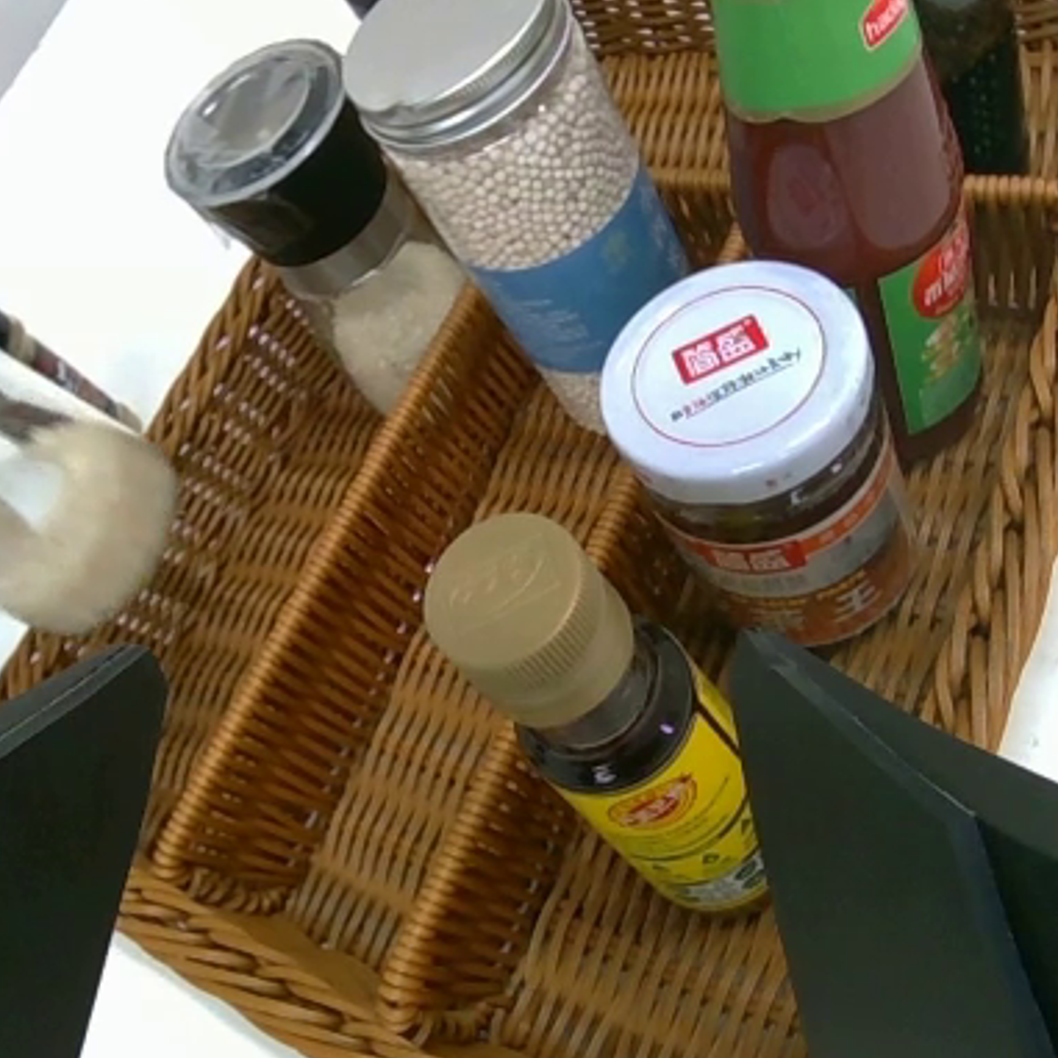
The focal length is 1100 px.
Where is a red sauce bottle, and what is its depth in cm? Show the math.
Location: (842, 143)
Opposite edges: (731, 162), (950, 127)
Span in the image = √((950 - 731)² + (162 - 127)²) = 222 px
Physical span ≈ 4.7 cm
Distance from the camera = focal length · physical span / span in the image = 1100 · 4.7 / 222 = 23.3 cm
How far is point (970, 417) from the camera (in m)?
0.313
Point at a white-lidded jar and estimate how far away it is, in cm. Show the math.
Location: (742, 415)
Opposite edges: (645, 485), (886, 429)
Span in the image = √((886 - 645)² + (485 - 429)²) = 247 px
Physical span ≈ 5.6 cm
Distance from the camera = focal length · physical span / span in the image = 1100 · 5.6 / 247 = 24.9 cm
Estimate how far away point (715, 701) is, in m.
0.217
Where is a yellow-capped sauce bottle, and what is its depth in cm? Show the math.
Location: (626, 726)
Opposite edges: (546, 775), (686, 656)
Span in the image = √((686 - 546)² + (775 - 656)²) = 184 px
Physical span ≈ 3.5 cm
Distance from the camera = focal length · physical span / span in the image = 1100 · 3.5 / 184 = 20.9 cm
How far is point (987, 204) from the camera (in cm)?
29.2
